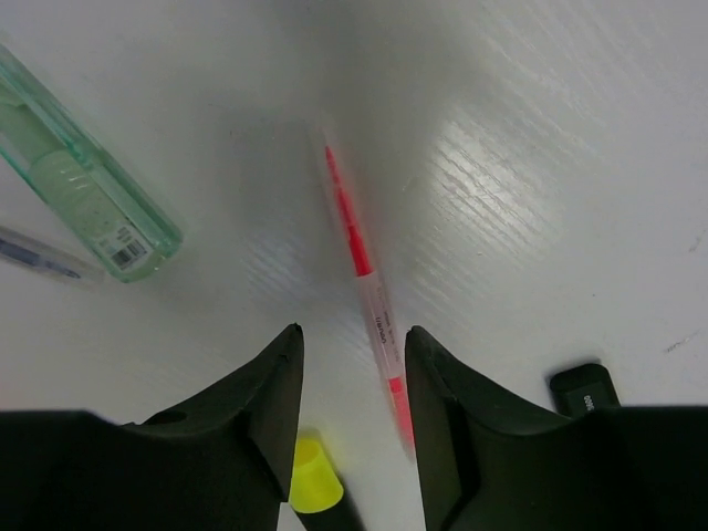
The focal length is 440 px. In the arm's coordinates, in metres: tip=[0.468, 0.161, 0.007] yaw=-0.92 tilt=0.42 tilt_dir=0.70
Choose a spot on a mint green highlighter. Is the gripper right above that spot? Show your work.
Mint green highlighter: pixel (64, 166)
Where the gripper would land: (355, 300)
Gap right in the image ≈ -0.093 m
Gap up in the image ≈ 0.054 m
Image right, in the arm's axes = (cos(yaw), sin(yaw)) = (cos(-0.92), sin(-0.92)) = (0.606, -0.796)
Image up, in the arm's axes = (-sin(yaw), cos(yaw)) = (0.796, 0.606)
Move = gap right × image right + gap up × image up = -0.093 × (0.606, -0.796) + 0.054 × (0.796, 0.606) = (-0.013, 0.107) m
Goal = tip + move = (0.468, 0.161) + (-0.013, 0.107) = (0.455, 0.268) m
Distance to move = √((-0.013)² + 0.107²) = 0.108 m
Lined up (within 0.02 m)? 0.108 ≥ 0.02, so no
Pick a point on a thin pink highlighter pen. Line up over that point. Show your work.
Thin pink highlighter pen: pixel (387, 349)
Where the gripper would land: (355, 300)
Gap right in the image ≈ 0.013 m
Gap up in the image ≈ -0.022 m
Image right, in the arm's axes = (cos(yaw), sin(yaw)) = (cos(-0.92), sin(-0.92)) = (0.606, -0.796)
Image up, in the arm's axes = (-sin(yaw), cos(yaw)) = (0.796, 0.606)
Move = gap right × image right + gap up × image up = 0.013 × (0.606, -0.796) + (-0.022) × (0.796, 0.606) = (-0.010, -0.024) m
Goal = tip + move = (0.468, 0.161) + (-0.010, -0.024) = (0.458, 0.137) m
Distance to move = √((-0.010)² + (-0.024)²) = 0.026 m
Lined up to begin with (within 0.02 m)? 0.026 ≥ 0.02, so no
